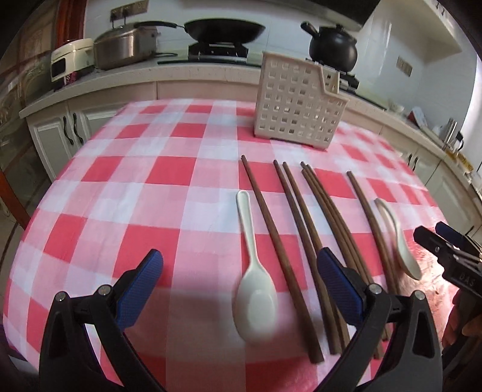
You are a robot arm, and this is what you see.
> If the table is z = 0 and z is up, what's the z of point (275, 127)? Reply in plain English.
Relative to the table, the height of point (275, 127) is 0.026 m.
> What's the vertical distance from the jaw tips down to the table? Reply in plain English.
The tool tip's height over the table is 0.027 m.
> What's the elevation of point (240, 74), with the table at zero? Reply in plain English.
Relative to the table, the height of point (240, 74) is 0.077 m.
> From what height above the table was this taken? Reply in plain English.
The lens's height over the table is 0.145 m.
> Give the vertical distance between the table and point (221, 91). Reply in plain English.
Measured up from the table, point (221, 91) is at 0.024 m.
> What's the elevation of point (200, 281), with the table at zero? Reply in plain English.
Relative to the table, the height of point (200, 281) is 0.000 m.
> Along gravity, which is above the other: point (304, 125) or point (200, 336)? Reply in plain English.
Of point (304, 125) and point (200, 336), point (304, 125) is higher.
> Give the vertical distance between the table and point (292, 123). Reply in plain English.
Relative to the table, the height of point (292, 123) is 0.038 m.
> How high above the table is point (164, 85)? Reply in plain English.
Point (164, 85) is 0.038 m above the table.
